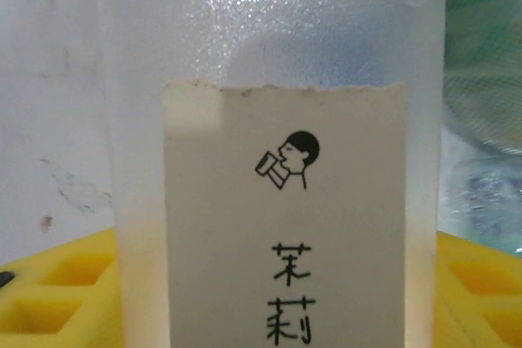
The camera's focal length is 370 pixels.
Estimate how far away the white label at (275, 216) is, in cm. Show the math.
True size ≈ 3.3 cm
Edges: (167, 216), (404, 216)
Size in pixels = 404 - 167 = 237 px
Depth = focal length * true size / size in pixels = 370 * 3.3 / 237 = 5.2 cm
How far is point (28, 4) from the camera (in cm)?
16.3
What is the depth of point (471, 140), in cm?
22.9
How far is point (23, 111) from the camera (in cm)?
16.0
